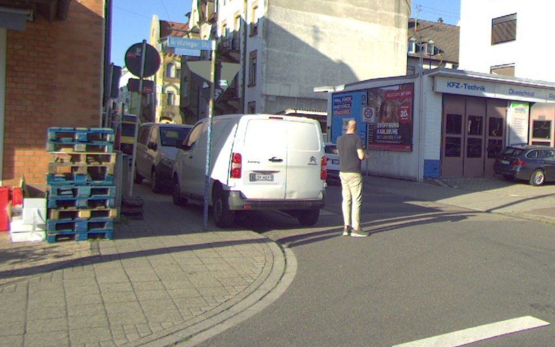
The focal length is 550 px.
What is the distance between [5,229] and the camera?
320 inches

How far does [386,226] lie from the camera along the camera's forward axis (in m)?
9.41

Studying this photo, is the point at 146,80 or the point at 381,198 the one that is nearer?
the point at 146,80

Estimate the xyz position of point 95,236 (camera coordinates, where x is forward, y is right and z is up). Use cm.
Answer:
(786, -237, -79)

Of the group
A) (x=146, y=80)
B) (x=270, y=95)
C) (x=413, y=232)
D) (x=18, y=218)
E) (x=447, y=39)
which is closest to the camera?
(x=18, y=218)

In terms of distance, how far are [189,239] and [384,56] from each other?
36544 millimetres

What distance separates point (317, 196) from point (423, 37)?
5781 cm

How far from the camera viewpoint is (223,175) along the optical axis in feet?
30.6

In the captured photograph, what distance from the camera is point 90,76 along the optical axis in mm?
9047

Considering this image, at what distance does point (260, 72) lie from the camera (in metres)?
38.5

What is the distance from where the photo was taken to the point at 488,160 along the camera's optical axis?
2175 cm

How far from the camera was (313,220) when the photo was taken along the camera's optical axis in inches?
406

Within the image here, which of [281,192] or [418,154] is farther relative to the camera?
[418,154]

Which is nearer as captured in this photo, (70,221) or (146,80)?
(70,221)

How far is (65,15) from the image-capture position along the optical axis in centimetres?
886

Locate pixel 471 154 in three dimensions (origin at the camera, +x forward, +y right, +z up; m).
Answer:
(21.43, 7.86, 0.72)

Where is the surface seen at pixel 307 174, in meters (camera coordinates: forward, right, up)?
(9.73, 0.55, -0.01)

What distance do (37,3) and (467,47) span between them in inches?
1095

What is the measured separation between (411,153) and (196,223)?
13.5 m

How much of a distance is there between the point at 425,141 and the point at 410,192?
4.72 metres

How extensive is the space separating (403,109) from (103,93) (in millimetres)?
14500

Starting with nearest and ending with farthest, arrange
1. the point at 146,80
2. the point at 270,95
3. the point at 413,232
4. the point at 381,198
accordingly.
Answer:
the point at 413,232
the point at 146,80
the point at 381,198
the point at 270,95

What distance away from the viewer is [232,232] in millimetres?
8704
